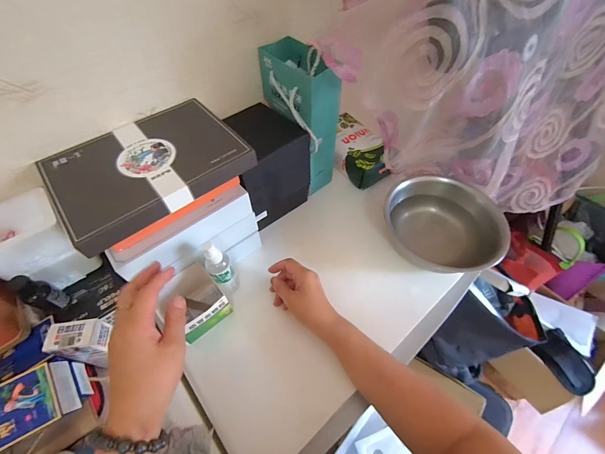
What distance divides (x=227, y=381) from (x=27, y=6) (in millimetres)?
510

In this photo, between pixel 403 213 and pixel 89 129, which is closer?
pixel 89 129

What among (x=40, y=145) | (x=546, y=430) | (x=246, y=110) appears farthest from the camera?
(x=546, y=430)

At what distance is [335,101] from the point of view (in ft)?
1.550

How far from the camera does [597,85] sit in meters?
0.542

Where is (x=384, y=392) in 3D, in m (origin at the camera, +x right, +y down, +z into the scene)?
(0.105, 0.211, 0.358)

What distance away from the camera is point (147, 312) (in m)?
0.277

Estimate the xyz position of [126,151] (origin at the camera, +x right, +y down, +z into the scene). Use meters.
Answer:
(-0.234, -0.100, 0.373)

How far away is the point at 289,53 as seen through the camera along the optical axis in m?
0.505

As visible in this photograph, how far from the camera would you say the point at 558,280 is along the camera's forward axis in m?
1.151

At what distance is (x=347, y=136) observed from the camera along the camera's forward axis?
61.5 cm

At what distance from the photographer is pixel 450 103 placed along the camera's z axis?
1.209 ft

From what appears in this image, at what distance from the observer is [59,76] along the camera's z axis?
0.330 m

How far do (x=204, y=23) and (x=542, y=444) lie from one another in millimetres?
1790

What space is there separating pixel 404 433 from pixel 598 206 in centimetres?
139.1

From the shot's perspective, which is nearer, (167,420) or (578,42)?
(167,420)

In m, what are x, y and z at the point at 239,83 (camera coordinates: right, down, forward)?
(-0.107, -0.244, 0.479)

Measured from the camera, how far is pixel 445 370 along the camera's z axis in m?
0.960

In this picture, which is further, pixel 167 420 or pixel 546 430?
pixel 546 430

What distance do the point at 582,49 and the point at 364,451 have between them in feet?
3.720

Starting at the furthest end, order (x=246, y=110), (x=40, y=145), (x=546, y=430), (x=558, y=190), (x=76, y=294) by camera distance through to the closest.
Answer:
(x=546, y=430), (x=558, y=190), (x=246, y=110), (x=76, y=294), (x=40, y=145)

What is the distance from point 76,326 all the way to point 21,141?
0.761ft

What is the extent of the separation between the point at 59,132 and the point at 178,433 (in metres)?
0.420
